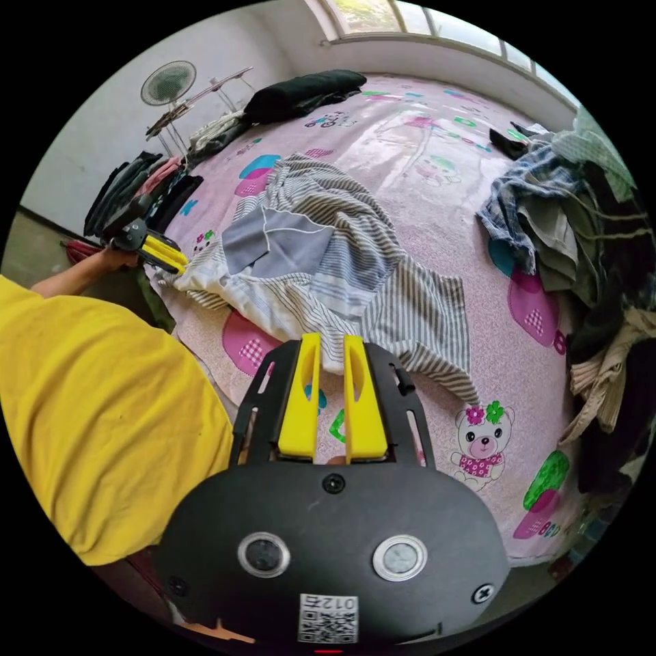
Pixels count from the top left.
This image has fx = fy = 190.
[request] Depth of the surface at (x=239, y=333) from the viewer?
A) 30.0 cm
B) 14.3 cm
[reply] A
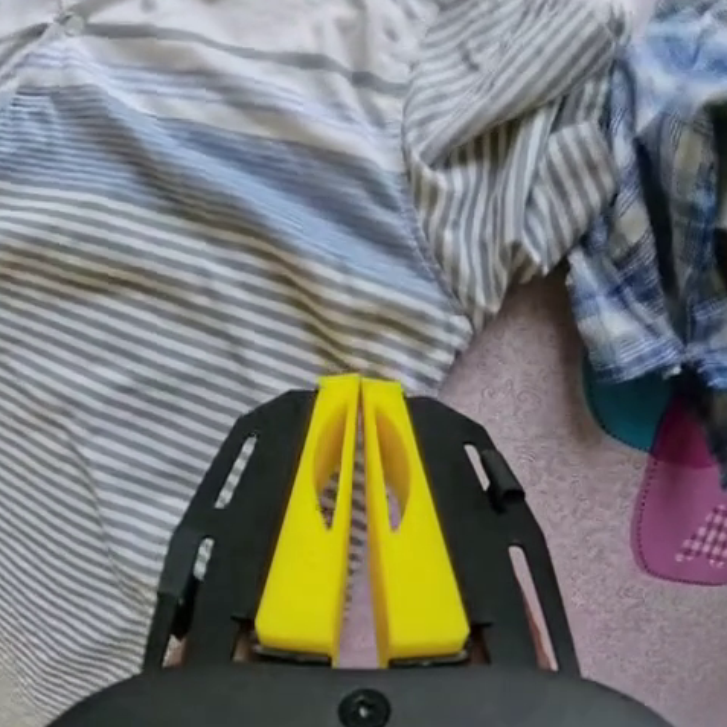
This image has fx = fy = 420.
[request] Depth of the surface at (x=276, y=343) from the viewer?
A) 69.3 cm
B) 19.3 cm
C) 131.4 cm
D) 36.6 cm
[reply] B
